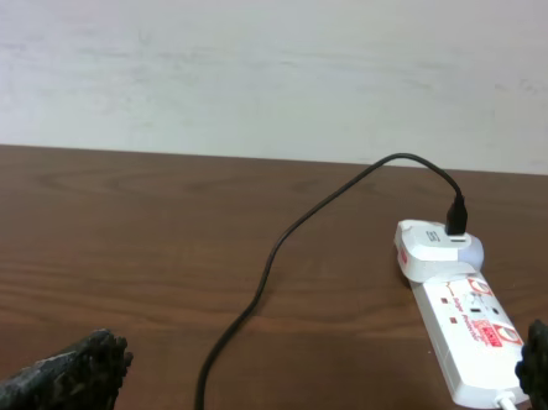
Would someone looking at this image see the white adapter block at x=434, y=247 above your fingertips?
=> Yes.
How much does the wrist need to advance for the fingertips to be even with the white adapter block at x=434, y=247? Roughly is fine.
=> Approximately 23 centimetres.
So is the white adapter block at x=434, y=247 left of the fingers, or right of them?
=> Right.
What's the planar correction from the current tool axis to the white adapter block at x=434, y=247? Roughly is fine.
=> Right by 10 centimetres, down by 9 centimetres.
